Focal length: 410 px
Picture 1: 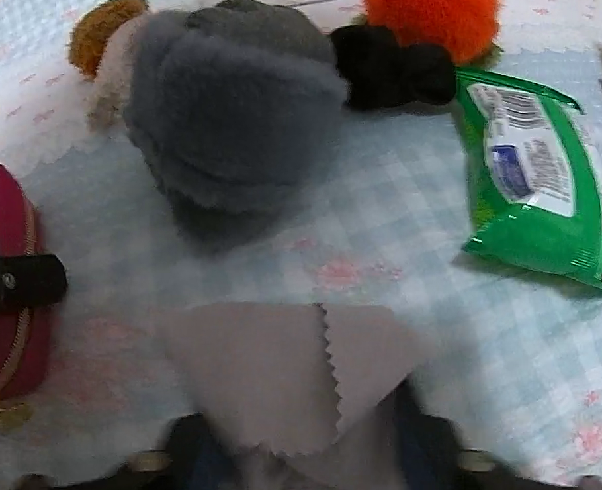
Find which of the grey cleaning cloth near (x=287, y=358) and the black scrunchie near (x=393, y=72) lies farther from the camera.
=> It's the black scrunchie.
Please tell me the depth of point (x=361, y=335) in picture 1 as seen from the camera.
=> I'd estimate 11.8 centimeters.
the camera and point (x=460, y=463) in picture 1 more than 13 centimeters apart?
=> No
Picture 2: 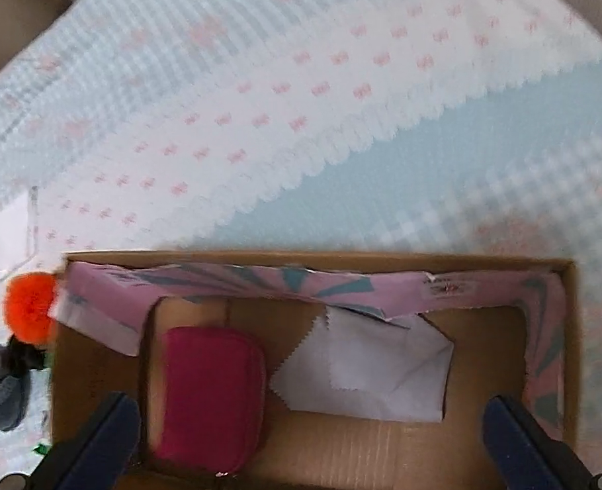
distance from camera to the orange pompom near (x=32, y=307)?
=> 32.4 centimeters.
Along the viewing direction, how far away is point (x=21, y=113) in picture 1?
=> Depth: 21.7 centimeters.
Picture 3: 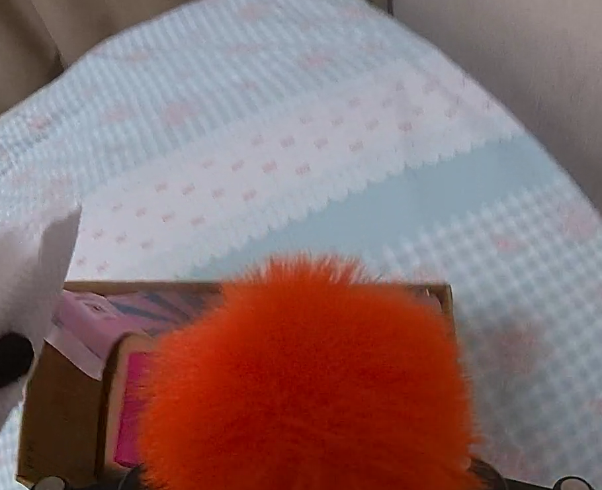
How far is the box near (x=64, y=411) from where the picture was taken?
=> 28.0 centimeters from the camera.
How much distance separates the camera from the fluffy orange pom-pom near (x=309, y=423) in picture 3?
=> I'd estimate 5.8 centimeters.
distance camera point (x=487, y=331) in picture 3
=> 30.1 centimeters, roughly.
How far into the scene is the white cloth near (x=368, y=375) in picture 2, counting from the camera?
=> Its depth is about 25.3 centimeters.
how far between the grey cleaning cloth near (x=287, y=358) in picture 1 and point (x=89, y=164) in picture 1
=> They're about 14.0 centimeters apart.
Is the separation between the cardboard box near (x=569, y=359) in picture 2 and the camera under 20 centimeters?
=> Yes
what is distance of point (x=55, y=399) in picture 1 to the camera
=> 12.2 centimeters or so.
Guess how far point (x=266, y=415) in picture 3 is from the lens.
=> About 6.0 centimeters.
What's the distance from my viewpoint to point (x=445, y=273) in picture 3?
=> Looks like 33.2 centimeters.
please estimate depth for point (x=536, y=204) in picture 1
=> I'd say 12.3 centimeters.
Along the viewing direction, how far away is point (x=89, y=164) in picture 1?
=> I'd say 17.8 centimeters.
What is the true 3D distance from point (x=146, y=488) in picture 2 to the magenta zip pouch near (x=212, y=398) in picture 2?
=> 9.3 centimeters
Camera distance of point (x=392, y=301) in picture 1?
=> Roughly 13.3 centimeters.
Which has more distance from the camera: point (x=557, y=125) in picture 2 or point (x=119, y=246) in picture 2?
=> I think point (x=119, y=246) in picture 2.
